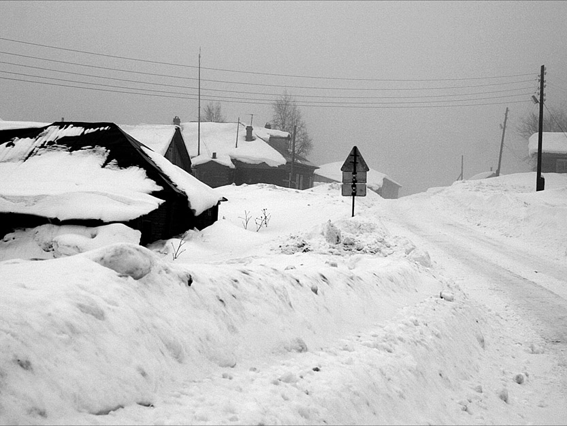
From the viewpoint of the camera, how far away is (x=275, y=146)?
66551 mm

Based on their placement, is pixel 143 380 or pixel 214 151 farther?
pixel 214 151

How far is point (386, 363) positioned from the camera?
4686 mm

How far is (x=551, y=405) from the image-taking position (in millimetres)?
4884

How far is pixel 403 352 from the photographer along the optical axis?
5.12 m

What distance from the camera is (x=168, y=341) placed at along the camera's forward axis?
12.5ft

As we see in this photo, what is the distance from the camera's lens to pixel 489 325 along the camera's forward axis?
7.57 meters

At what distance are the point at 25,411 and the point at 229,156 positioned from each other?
51477 mm

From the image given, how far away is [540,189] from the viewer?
112ft

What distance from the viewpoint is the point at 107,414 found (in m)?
2.91

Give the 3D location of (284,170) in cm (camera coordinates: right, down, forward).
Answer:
(6, -508, 5607)

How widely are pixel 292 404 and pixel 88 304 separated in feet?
5.63

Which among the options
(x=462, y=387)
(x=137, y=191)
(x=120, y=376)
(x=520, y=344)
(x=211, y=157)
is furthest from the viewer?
(x=211, y=157)

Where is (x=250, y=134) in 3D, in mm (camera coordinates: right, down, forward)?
(-4287, -10226, 60886)

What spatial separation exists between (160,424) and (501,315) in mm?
7023

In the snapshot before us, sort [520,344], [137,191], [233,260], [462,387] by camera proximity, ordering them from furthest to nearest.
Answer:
[137,191]
[233,260]
[520,344]
[462,387]

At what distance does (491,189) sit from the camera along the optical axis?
119 ft

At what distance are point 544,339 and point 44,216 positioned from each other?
12.9m

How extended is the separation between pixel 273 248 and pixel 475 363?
8861mm

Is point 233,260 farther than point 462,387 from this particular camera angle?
Yes

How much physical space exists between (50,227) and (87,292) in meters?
11.5

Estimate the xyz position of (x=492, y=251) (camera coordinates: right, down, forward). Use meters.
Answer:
(6.63, 1.23, 14.92)

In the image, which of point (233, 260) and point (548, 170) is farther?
point (548, 170)
